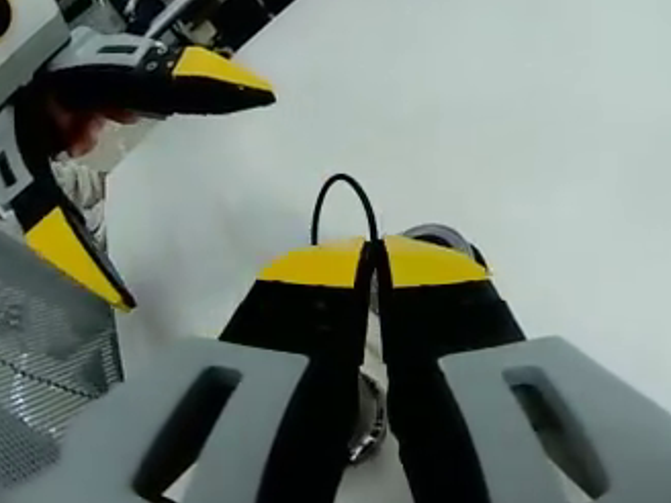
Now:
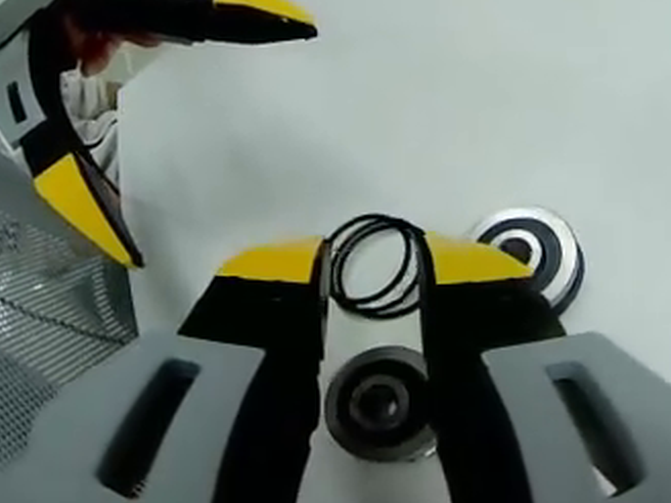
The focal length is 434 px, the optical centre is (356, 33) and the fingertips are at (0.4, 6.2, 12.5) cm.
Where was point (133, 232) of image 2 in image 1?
[123, 276]
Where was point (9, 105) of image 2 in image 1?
out of view
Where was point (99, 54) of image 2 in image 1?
[84, 133]
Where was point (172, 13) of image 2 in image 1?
[138, 87]
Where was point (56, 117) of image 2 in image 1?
[44, 180]
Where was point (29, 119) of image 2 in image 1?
[19, 182]
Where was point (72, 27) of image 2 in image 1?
[56, 107]
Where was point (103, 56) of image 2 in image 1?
[88, 135]
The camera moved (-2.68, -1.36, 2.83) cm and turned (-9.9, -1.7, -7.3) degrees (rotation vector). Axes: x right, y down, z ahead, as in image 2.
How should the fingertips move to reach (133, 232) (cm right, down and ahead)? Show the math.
Match in image 1: (123, 276)
Lens distortion: too large to triangulate
Estimated depth ≈ 25.6 cm
Right of the camera ≈ -15.8 cm
Down from the camera ≈ 14.1 cm
From the fingertips = (right, down, depth) − fingertips = (-15.8, 14.1, 25.6) − (0.4, 6.2, 12.5) = (-16.2, 7.9, 13.1) cm
Would closing now pinch that exact spot? no
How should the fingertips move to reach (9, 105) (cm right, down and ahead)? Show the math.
Match in image 1: out of view, so can't triangulate
Estimated depth ≈ 14.0 cm
Right of the camera ≈ -14.9 cm
Down from the camera ≈ 3.1 cm
From the fingertips = (right, down, depth) − fingertips = (-14.9, 3.1, 14.0) − (0.4, 6.2, 12.5) = (-15.3, -3.1, 1.5) cm
Would closing now pinch that exact spot? no
